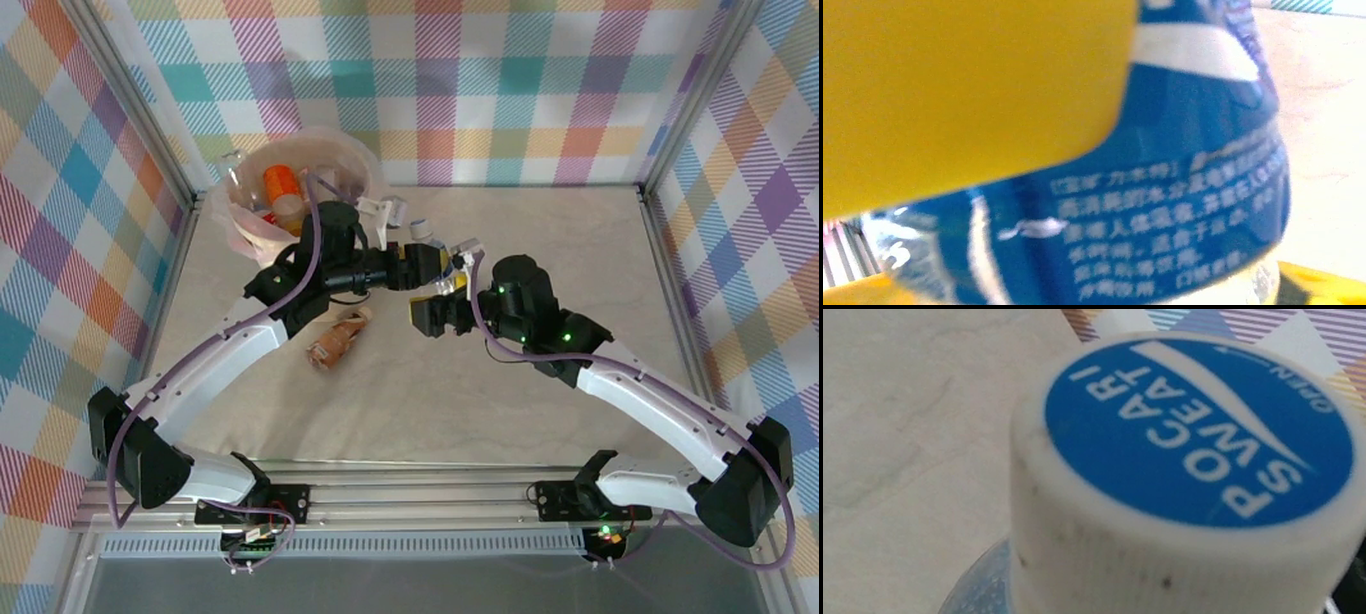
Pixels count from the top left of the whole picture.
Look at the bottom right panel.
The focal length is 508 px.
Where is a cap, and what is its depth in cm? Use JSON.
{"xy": [1196, 432], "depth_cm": 5.7}
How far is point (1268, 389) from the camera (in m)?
0.065
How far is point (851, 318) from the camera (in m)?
0.474
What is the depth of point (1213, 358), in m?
0.070
